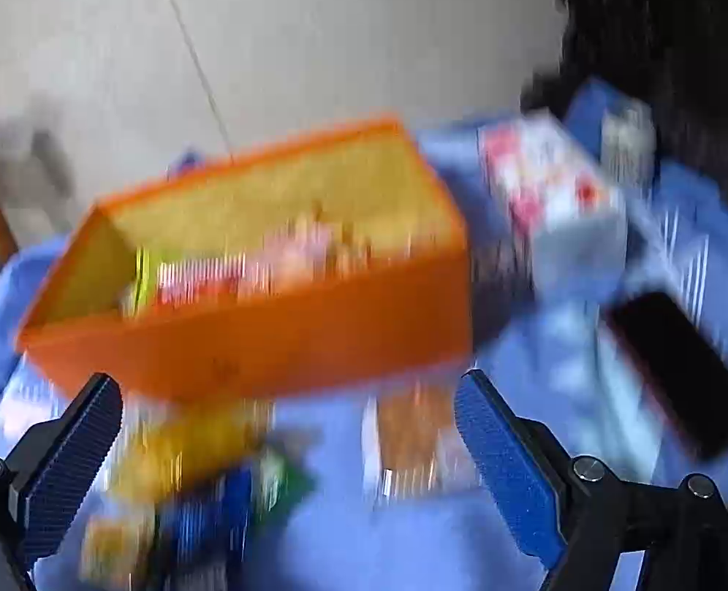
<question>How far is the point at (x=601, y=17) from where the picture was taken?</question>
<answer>The distance between the lens and the point at (x=601, y=17) is 376 millimetres.</answer>
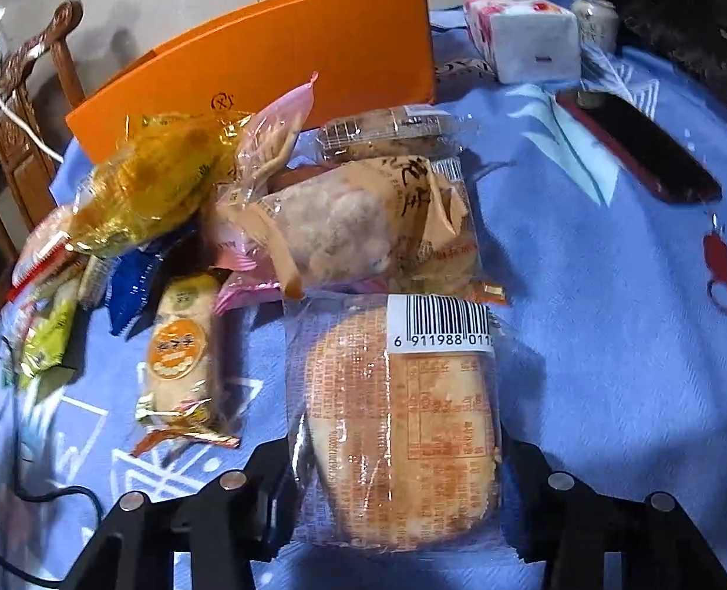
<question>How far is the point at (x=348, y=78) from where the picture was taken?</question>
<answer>The distance between the lens and the point at (x=348, y=78) is 250 millimetres.</answer>
